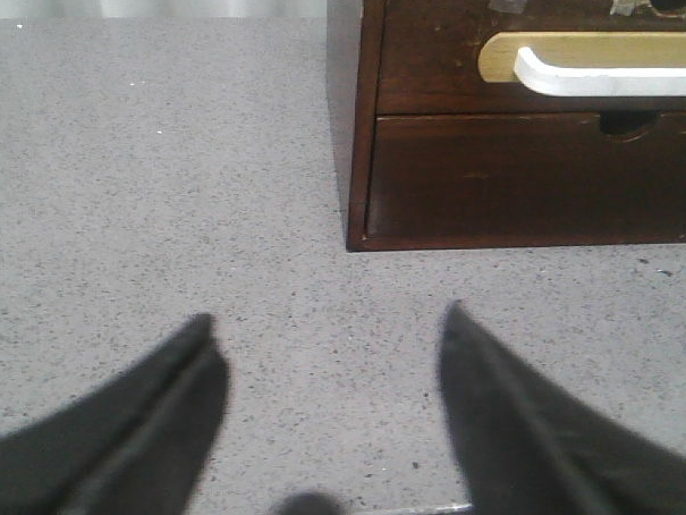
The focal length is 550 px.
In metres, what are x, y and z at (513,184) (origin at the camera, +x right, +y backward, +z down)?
(0.114, -0.373, -0.049)

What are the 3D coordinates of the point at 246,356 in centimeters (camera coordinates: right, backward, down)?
(-5.9, -34.5, 6.1)

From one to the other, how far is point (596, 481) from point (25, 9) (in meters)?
0.824

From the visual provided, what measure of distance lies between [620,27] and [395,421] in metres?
0.250

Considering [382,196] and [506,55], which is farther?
[382,196]

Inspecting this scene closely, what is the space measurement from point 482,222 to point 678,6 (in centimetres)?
17.0

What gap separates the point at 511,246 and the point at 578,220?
49 millimetres

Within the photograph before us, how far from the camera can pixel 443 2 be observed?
285mm

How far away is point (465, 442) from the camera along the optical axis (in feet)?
0.329

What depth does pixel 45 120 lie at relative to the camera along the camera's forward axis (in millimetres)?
524

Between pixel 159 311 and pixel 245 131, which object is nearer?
pixel 159 311

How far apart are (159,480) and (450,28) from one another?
277mm

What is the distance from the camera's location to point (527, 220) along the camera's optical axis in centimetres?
39.8

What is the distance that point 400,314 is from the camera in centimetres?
37.1

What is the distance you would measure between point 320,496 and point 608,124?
27.5 centimetres

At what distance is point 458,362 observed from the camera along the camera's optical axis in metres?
0.105

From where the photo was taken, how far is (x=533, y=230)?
406 millimetres

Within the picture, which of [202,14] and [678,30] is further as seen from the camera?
[202,14]

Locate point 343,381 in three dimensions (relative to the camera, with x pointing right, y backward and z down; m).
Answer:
(0.000, -0.334, 0.073)

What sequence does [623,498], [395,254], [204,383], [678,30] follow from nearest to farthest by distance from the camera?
[623,498] < [204,383] < [678,30] < [395,254]

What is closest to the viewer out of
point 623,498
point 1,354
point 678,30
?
point 623,498

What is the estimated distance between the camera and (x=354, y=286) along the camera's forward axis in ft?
1.270

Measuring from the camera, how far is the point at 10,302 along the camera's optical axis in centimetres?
36.7
